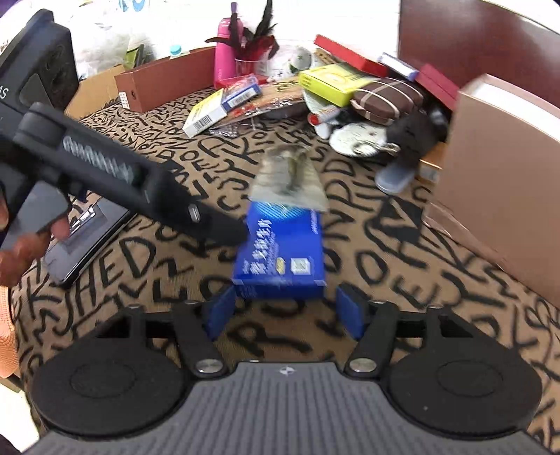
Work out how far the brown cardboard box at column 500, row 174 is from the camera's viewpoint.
Roughly 5.1 inches
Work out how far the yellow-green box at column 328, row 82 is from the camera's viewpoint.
Roughly 10.5 inches
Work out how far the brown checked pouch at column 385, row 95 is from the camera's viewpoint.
Roughly 9.9 inches
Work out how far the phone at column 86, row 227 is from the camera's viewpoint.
Roughly 8.3 inches
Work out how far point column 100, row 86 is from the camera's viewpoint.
Roughly 26.2 inches
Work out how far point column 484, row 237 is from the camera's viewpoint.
Roughly 6.4 inches
